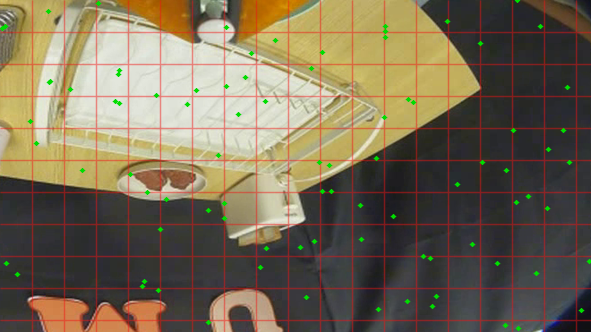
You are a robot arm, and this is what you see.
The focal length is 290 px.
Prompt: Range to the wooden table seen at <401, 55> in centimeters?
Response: Close to 44.7 cm.

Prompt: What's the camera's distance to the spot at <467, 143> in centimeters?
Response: It's about 92.1 cm away.

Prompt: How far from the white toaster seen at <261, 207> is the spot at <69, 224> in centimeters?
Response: They're about 45.6 cm apart.

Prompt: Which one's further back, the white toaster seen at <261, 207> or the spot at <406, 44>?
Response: Probably the white toaster seen at <261, 207>.

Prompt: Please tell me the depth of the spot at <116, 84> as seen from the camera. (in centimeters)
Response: Looks like 31.6 cm.

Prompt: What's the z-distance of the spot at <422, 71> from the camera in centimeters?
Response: Depth: 50.5 cm.

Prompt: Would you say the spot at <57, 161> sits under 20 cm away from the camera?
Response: No

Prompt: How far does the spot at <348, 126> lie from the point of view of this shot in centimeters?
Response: 47.3 cm or so.

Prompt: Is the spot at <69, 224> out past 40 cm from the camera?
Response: Yes

